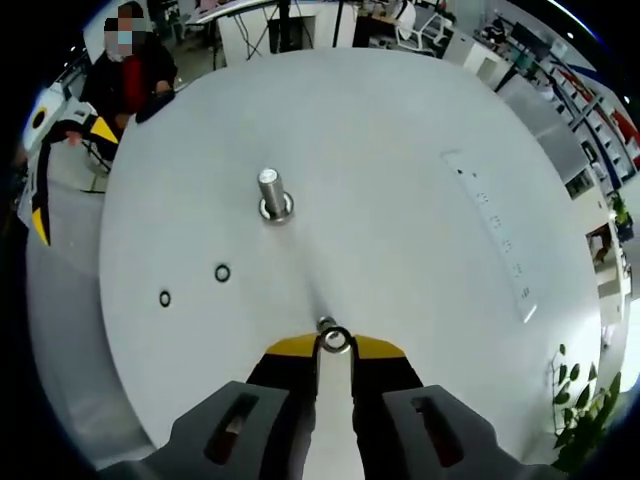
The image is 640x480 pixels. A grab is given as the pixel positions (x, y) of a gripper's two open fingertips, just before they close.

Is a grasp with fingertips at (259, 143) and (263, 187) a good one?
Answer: No

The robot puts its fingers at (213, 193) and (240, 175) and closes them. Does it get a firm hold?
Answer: No

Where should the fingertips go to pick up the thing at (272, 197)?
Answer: [[252, 201], [294, 188]]

